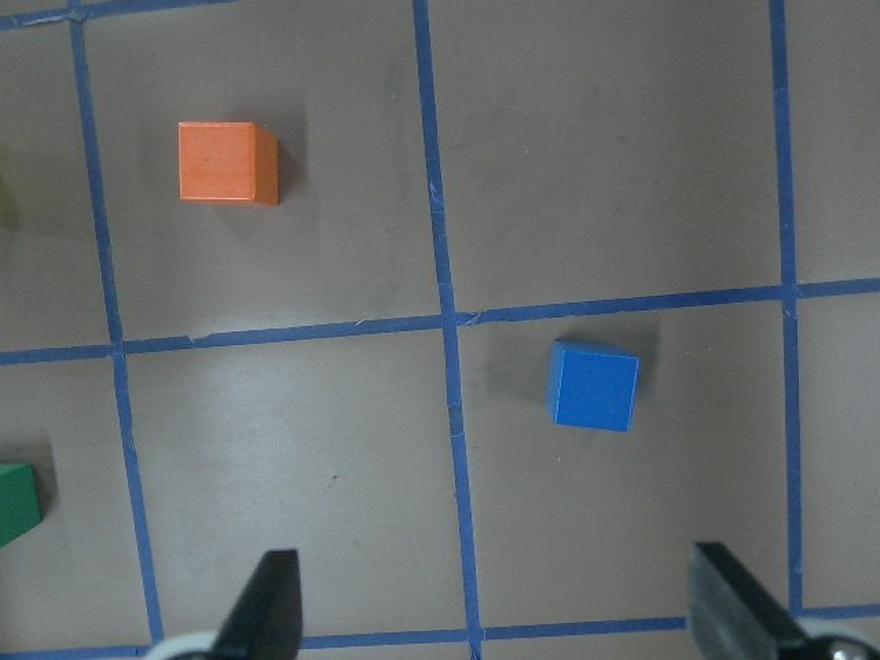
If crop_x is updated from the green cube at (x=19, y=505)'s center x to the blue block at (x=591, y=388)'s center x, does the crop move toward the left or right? right
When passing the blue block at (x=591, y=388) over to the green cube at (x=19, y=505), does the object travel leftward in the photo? yes
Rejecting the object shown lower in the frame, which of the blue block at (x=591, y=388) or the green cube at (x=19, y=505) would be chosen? the blue block
